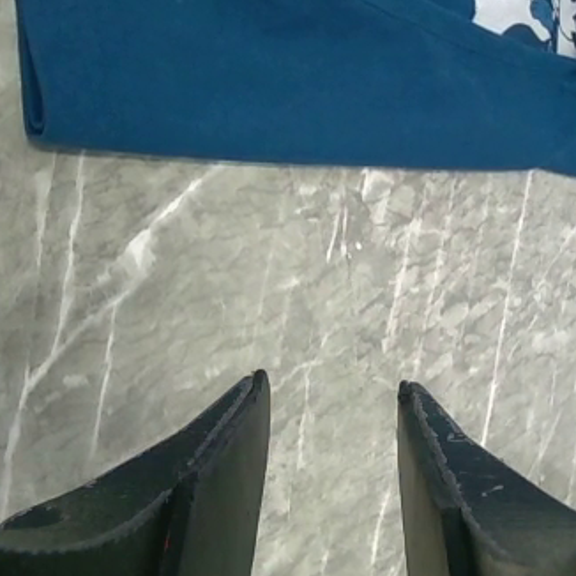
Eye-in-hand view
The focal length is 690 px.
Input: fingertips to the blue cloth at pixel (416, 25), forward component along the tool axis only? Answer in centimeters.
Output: approximately 26.5cm
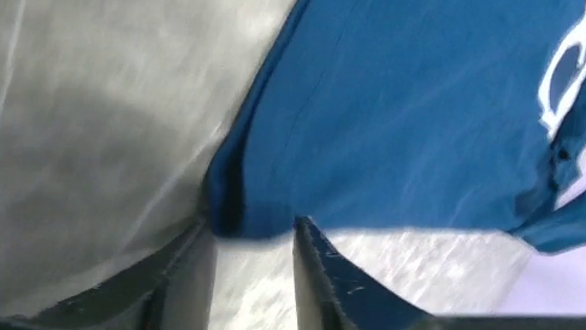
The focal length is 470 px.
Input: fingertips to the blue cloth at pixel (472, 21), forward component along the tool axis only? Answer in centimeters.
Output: approximately 10.6cm
